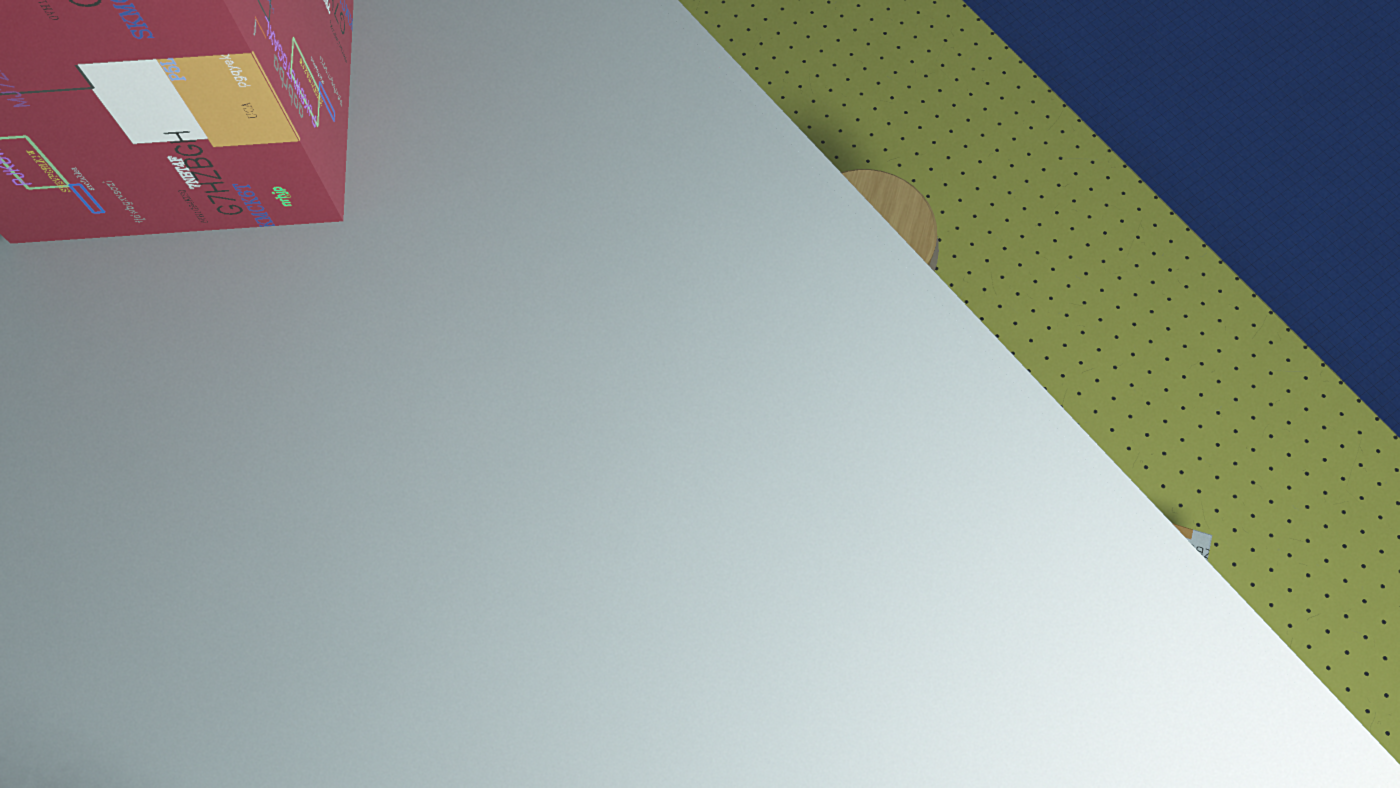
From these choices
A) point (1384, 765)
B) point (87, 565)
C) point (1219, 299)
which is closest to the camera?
point (1384, 765)

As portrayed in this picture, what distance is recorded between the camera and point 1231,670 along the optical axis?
9.85 inches

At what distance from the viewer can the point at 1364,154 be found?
5.307 feet

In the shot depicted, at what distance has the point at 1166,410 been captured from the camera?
0.855 m

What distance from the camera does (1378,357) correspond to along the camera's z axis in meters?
1.514

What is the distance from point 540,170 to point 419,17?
53 millimetres

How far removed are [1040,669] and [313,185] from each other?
0.580ft

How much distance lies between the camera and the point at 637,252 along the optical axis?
28.7 centimetres

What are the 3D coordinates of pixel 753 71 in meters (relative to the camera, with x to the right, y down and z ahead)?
(0.039, -0.236, 0.964)

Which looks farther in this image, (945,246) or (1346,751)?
(945,246)

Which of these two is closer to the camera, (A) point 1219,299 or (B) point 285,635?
(B) point 285,635

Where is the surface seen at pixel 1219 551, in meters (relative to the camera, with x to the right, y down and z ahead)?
(0.323, 0.098, 0.819)

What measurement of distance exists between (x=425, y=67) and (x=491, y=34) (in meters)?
0.017

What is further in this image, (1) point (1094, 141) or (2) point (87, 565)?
(1) point (1094, 141)

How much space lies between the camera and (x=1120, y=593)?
25.6 centimetres

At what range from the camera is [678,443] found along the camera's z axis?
270 mm

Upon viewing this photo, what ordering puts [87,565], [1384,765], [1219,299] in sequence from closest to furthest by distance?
[1384,765] < [87,565] < [1219,299]

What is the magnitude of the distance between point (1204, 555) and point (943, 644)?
0.543m

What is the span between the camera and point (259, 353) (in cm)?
28.0

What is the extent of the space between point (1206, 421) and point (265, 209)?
0.708 metres

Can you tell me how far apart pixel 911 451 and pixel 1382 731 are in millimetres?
648

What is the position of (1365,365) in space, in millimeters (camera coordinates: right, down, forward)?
(763, -33, 1511)

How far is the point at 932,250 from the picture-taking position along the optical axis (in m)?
0.733
